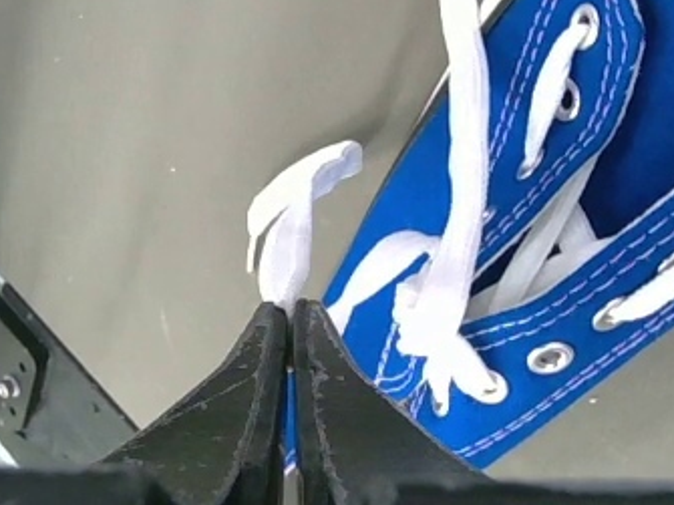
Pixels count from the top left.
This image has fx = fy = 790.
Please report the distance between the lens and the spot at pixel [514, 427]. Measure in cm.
18.5cm
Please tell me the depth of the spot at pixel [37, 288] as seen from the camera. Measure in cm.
41.6cm
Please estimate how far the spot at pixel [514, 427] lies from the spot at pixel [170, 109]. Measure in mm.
189mm
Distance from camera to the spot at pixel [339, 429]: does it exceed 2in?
Yes
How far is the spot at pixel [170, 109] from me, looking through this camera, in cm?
30.7cm
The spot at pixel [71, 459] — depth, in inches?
17.5in
